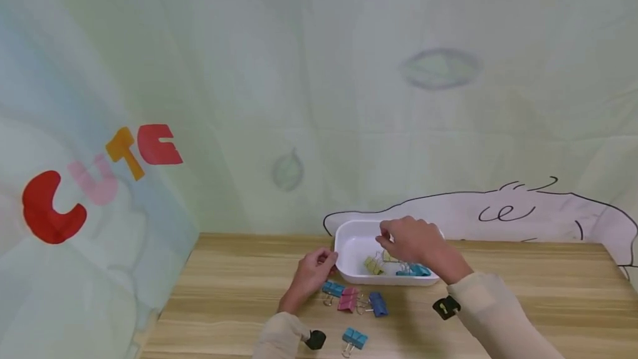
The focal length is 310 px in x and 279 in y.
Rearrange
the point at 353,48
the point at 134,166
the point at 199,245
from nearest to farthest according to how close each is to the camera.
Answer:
the point at 353,48
the point at 134,166
the point at 199,245

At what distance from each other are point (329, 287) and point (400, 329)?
16.6 cm

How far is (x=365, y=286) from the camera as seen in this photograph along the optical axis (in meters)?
0.639

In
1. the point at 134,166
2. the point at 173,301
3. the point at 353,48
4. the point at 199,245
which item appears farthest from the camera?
the point at 199,245

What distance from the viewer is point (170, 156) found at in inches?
23.92

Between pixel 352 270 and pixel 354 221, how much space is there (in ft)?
0.411

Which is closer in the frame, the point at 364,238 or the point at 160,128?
the point at 160,128

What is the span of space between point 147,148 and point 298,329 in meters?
0.444

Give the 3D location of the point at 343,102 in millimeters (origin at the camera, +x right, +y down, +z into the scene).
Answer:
(40, -137, 503)

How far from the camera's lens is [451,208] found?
671 mm

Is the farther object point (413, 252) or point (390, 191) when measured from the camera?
point (390, 191)

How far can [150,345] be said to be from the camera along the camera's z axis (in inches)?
22.96

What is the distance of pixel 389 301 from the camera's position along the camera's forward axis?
0.617 metres

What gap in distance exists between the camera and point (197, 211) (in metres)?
0.712

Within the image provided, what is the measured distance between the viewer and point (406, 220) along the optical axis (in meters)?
0.507

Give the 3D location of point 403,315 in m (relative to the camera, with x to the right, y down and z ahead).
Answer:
(0.170, 0.307, 0.595)

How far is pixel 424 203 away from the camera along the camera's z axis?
66.9 centimetres

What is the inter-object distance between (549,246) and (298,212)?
0.607 m

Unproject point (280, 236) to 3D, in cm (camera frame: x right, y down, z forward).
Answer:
(-9.5, 15.8, 75.3)

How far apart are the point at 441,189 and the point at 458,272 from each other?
25.4 cm

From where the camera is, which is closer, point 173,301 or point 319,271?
point 319,271

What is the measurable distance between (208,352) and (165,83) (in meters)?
0.542

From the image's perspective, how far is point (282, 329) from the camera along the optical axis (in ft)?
1.535
